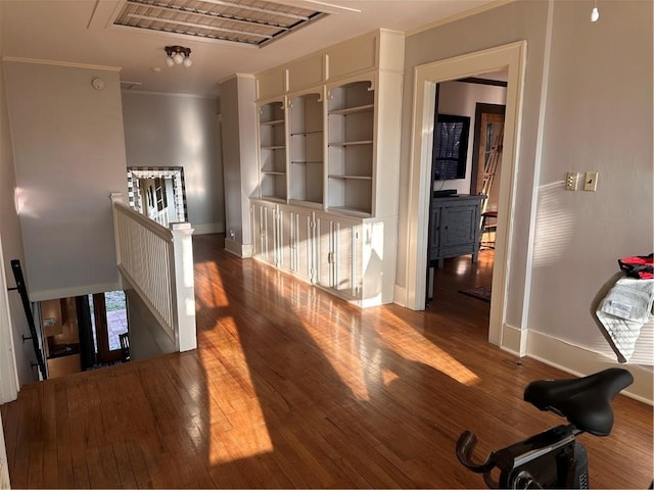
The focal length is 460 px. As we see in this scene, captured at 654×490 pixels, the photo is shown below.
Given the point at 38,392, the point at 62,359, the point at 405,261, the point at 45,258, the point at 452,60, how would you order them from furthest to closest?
the point at 62,359, the point at 45,258, the point at 405,261, the point at 452,60, the point at 38,392

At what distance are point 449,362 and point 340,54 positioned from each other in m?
3.04

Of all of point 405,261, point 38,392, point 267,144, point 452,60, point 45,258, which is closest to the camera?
point 38,392

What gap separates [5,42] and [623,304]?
533cm

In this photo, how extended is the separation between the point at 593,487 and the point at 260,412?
65.7 inches

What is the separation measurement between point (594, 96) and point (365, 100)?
7.89ft

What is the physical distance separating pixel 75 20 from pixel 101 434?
10.3ft

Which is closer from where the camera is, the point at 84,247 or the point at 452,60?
the point at 452,60

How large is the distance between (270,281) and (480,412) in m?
3.23

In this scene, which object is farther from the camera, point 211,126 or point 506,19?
point 211,126

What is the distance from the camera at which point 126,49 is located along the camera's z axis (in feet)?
15.0

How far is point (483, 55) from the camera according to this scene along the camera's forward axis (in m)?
3.32

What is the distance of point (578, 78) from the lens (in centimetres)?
280

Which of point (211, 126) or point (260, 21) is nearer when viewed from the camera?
point (260, 21)

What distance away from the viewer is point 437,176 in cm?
620

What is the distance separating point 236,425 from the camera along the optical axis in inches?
97.8

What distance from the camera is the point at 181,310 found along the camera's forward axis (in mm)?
3338

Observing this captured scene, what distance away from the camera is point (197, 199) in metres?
8.52

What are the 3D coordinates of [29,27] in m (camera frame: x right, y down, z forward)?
(-2.46, -1.80, 3.78)

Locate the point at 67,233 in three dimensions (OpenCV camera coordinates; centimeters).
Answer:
(-311, -14, 549)

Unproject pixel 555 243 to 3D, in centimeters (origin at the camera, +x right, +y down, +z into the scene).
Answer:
(153, -1, 306)

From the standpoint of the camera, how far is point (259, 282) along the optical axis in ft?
17.5

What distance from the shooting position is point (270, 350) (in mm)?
3447
